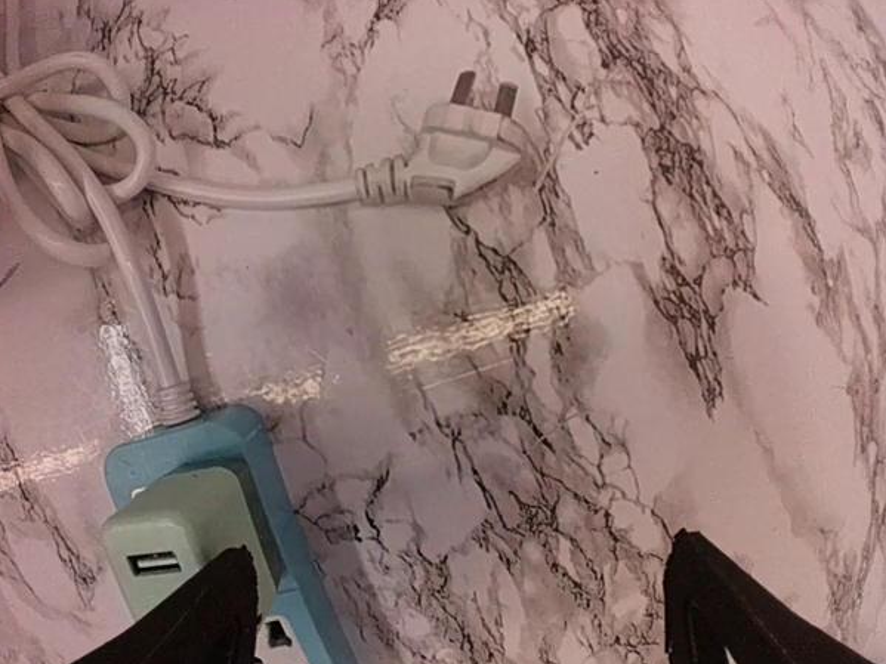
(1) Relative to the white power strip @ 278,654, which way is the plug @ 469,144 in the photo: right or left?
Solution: right
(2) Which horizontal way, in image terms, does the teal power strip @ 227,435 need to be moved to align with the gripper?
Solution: right
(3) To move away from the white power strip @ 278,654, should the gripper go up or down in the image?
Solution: up
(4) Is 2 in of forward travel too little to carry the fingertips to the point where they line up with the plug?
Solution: yes
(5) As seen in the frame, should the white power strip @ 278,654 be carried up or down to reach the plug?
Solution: up
